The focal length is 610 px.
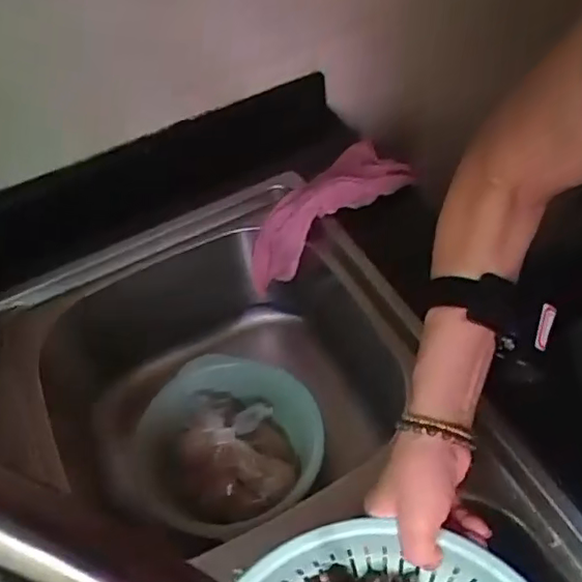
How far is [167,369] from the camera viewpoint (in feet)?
2.50

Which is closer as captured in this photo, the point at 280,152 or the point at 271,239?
the point at 271,239

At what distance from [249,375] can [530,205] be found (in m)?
0.37

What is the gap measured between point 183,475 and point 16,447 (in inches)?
6.50

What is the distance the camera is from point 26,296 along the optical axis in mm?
638

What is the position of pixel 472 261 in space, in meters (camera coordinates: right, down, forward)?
(0.125, -0.020, 0.423)

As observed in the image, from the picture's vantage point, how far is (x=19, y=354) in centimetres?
62.3

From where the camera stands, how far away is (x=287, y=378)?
26.32 inches

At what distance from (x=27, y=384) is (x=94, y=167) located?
23.6cm

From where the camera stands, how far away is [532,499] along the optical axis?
0.47 meters

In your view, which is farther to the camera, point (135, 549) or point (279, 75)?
point (279, 75)

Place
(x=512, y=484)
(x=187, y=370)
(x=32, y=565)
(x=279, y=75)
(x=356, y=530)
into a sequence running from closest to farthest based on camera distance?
(x=32, y=565) → (x=356, y=530) → (x=512, y=484) → (x=187, y=370) → (x=279, y=75)

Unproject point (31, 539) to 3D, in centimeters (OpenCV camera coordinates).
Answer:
(-6.5, 6.2, 15.4)

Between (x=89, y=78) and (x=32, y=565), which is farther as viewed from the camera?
(x=89, y=78)

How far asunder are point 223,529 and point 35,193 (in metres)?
0.39

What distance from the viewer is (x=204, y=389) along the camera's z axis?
69.1 centimetres

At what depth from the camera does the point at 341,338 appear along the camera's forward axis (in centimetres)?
75.2

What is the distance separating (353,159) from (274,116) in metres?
0.13

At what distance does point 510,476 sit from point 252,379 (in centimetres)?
30.3

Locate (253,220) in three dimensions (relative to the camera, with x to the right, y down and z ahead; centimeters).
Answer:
(-4.3, -8.1, 69.9)

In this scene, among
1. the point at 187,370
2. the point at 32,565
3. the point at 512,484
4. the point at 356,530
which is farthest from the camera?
the point at 187,370

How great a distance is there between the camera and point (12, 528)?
0.506 ft

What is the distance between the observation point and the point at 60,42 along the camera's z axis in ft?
2.48
